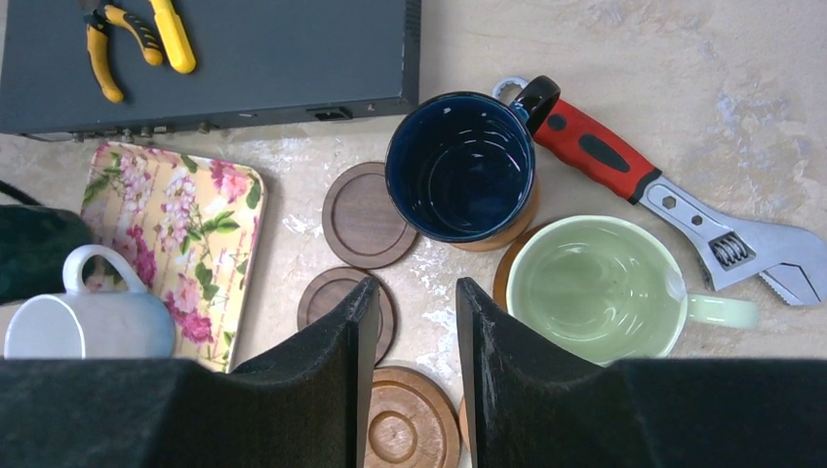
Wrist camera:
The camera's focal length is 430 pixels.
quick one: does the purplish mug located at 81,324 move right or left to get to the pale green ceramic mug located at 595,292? right
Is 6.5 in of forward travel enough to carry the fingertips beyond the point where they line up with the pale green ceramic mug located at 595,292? yes
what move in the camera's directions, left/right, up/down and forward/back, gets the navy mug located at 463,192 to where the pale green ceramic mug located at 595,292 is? right by 3.5 in, then down by 2.9 in, then back by 1.4 in
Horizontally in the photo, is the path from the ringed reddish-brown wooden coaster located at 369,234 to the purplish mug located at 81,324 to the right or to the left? left
